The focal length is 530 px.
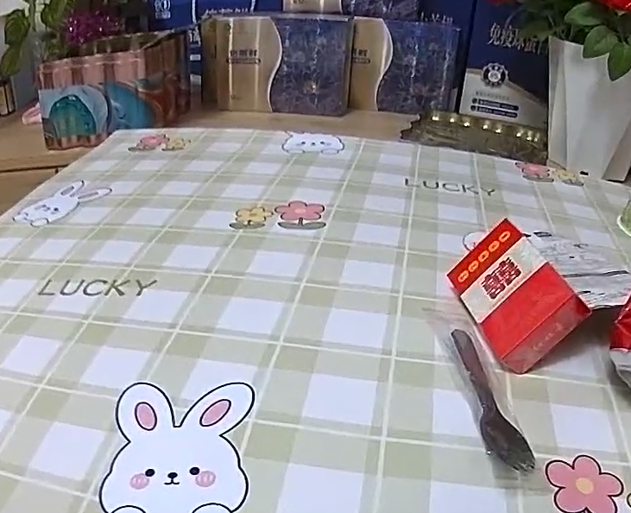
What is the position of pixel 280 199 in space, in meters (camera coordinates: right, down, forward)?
(-0.032, -0.052, 0.479)

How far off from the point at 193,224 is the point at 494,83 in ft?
2.100

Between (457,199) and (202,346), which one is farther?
(457,199)

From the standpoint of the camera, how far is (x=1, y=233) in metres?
0.443

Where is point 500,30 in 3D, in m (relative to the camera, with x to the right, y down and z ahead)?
(0.287, -0.397, 0.808)

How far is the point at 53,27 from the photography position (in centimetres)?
88.5

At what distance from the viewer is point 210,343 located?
30.3 centimetres

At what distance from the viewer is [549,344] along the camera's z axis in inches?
10.71

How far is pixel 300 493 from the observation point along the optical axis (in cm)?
21.4

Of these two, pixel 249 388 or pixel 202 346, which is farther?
pixel 202 346

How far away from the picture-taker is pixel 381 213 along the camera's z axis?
457mm

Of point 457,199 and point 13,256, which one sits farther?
point 457,199

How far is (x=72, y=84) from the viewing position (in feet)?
2.323

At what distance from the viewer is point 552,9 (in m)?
0.590

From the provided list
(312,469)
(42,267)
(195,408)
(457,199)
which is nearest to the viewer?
(312,469)

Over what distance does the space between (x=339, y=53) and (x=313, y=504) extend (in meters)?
0.722

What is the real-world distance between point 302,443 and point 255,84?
71.7 cm

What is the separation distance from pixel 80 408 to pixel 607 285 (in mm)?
323

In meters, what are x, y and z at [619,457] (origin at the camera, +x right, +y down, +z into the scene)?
(0.155, 0.098, 0.225)

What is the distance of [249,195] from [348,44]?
0.421 meters

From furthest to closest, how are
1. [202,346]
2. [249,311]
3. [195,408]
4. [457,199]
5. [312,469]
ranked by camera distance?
[457,199]
[249,311]
[202,346]
[195,408]
[312,469]

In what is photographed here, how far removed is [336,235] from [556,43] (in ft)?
1.480

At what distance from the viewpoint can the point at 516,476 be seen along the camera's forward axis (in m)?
0.219
